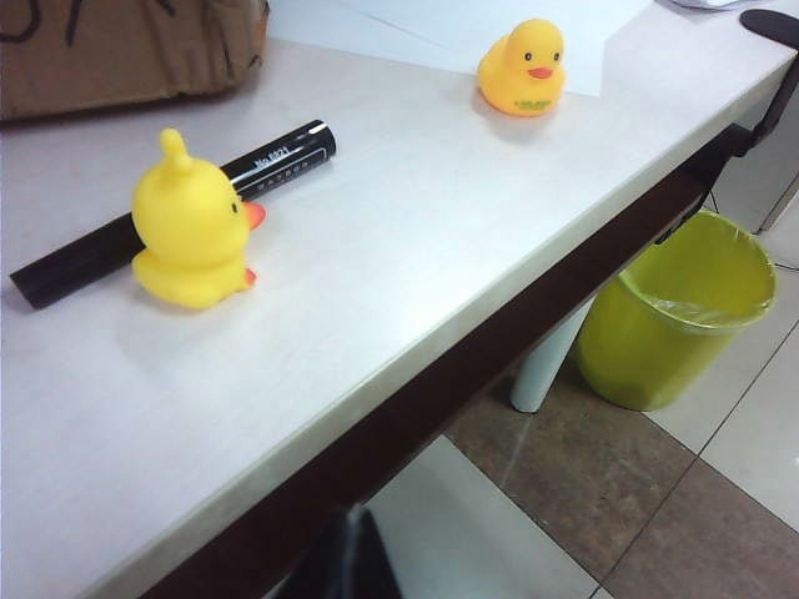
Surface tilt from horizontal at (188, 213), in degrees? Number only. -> 58
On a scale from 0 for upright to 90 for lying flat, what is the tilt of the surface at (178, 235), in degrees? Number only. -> 18
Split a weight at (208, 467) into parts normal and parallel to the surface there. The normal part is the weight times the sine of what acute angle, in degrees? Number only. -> 90
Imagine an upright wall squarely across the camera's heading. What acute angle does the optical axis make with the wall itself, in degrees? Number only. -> 40
